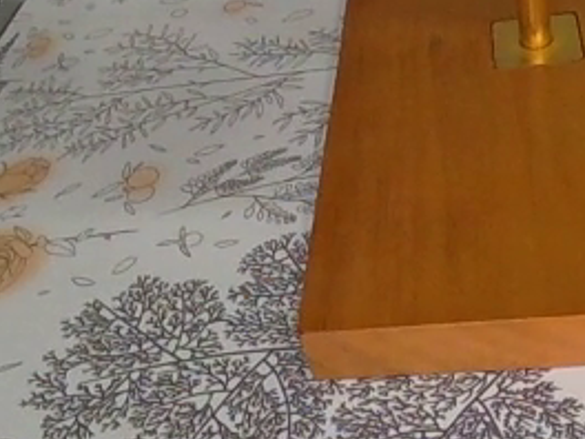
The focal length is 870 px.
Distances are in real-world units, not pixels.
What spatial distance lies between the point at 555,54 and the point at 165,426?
0.149 metres

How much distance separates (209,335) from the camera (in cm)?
22.5

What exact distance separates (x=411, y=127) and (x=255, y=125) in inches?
2.58

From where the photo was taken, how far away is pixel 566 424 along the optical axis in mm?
179

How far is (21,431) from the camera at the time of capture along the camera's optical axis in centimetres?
21.7

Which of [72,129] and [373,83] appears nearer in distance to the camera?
[373,83]

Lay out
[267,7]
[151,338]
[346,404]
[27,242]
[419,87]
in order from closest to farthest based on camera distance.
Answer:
[346,404], [151,338], [419,87], [27,242], [267,7]

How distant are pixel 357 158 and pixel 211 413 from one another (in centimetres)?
7.7

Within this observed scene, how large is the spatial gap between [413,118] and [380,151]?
1.6 centimetres

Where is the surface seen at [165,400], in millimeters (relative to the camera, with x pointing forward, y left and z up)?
(213, 31, -44)

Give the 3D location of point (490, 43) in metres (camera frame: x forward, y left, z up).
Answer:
(0.257, -0.059, 0.052)

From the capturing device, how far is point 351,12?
28.8 cm

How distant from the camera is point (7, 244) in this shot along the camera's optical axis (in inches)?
10.72

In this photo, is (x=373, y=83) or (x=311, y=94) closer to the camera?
(x=373, y=83)

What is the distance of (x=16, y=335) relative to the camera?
0.242 meters

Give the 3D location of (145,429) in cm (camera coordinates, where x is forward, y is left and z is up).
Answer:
(20.8, 3.5, -5.0)

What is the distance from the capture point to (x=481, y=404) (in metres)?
0.188

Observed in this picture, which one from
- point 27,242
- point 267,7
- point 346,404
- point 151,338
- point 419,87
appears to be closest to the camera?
point 346,404

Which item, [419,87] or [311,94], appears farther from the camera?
[311,94]

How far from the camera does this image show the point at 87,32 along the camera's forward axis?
35.9 centimetres

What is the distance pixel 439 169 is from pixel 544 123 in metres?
0.031

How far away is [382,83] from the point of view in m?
0.256

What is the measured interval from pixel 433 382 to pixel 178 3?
0.712 ft
